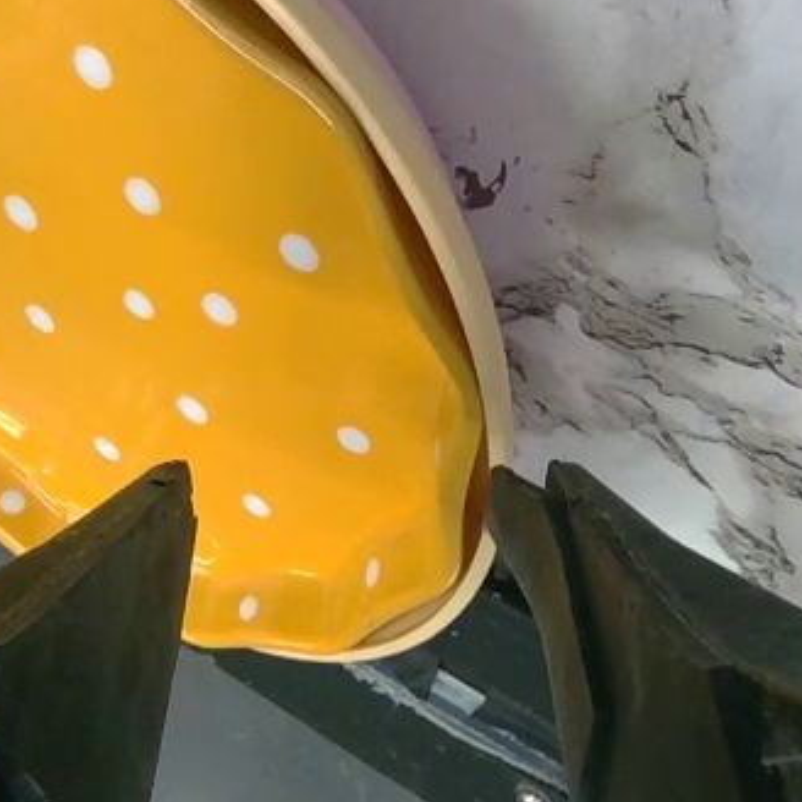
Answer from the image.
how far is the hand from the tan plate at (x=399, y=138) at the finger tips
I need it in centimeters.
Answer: Roughly 5.4 cm
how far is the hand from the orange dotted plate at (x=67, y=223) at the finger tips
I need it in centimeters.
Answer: Roughly 10.4 cm
